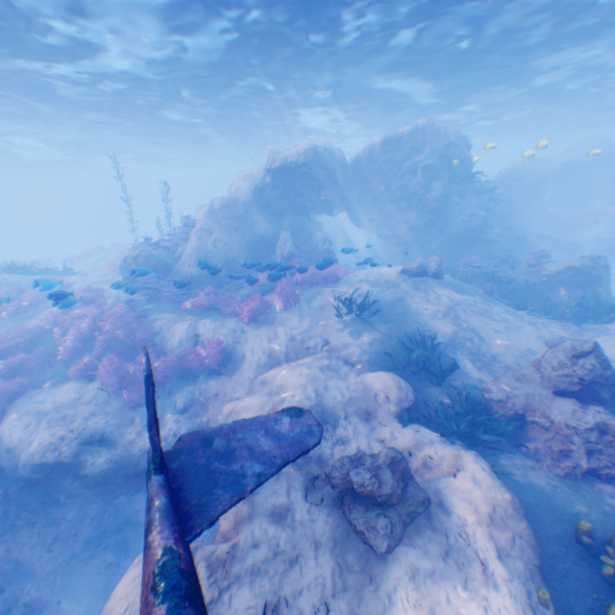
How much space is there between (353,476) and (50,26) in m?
18.8

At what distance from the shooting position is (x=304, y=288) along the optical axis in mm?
14055

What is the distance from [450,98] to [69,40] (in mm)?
23597

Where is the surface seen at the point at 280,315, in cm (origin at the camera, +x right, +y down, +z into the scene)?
(-112, 33, 1255)

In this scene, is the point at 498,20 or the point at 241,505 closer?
the point at 241,505

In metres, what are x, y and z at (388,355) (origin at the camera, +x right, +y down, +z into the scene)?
(2.63, 1.54, 9.98)

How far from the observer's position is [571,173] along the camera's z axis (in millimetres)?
28484

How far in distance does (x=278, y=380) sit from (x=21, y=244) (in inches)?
3687

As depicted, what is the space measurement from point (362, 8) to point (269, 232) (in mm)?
10019

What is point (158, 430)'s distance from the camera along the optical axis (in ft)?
13.8

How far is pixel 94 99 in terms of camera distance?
19.8 meters

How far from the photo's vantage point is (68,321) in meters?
13.4

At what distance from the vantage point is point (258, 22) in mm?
12469

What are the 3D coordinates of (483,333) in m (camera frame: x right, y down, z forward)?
(6.35, 0.95, 11.07)

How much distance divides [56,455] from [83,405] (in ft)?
8.13

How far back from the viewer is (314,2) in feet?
37.4

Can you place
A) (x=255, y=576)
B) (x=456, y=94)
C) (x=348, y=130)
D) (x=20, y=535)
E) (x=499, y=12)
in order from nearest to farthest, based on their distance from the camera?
(x=255, y=576) → (x=20, y=535) → (x=499, y=12) → (x=456, y=94) → (x=348, y=130)

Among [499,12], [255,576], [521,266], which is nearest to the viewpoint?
[255,576]

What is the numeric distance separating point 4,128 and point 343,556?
122 ft

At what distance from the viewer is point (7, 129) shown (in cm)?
2534

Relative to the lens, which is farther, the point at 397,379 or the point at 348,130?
the point at 348,130

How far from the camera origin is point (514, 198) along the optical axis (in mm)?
26594

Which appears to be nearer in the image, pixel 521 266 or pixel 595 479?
pixel 595 479
